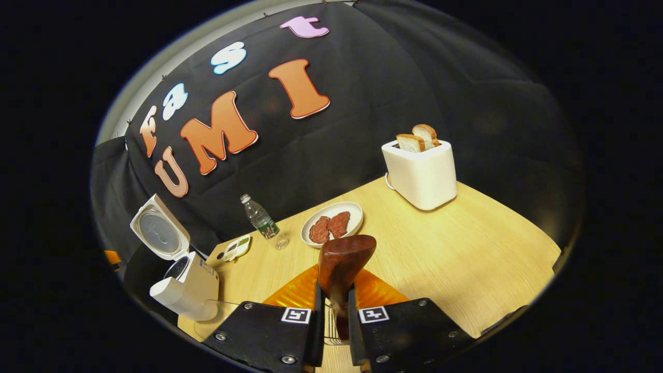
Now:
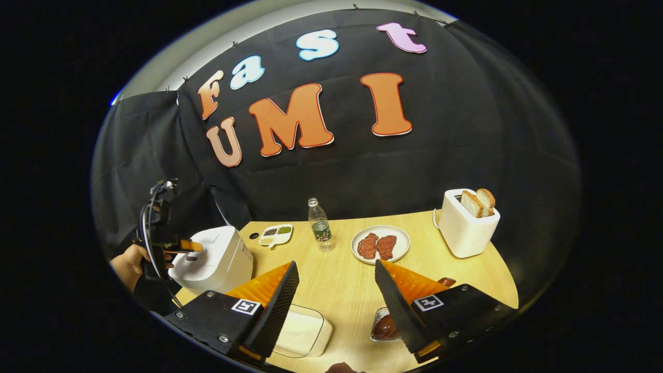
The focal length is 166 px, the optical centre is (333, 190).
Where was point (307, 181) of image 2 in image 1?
[250, 185]
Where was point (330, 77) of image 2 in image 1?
[242, 81]
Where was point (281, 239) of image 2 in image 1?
[241, 250]
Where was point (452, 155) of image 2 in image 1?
[382, 115]
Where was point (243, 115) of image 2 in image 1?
[178, 141]
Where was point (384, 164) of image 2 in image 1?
[313, 145]
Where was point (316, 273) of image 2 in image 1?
[273, 274]
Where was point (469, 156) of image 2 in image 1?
[402, 112]
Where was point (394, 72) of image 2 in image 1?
[299, 58]
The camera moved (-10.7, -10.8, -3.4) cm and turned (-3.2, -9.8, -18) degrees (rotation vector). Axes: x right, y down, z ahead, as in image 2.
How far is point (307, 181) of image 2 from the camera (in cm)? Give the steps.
Match in image 1: (250, 185)
Lens distortion: too large to triangulate
Estimated depth ≈ 73.1 cm
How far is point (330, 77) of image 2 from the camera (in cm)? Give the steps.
Match in image 1: (242, 81)
Lens distortion: too large to triangulate
Estimated depth ≈ 50.2 cm
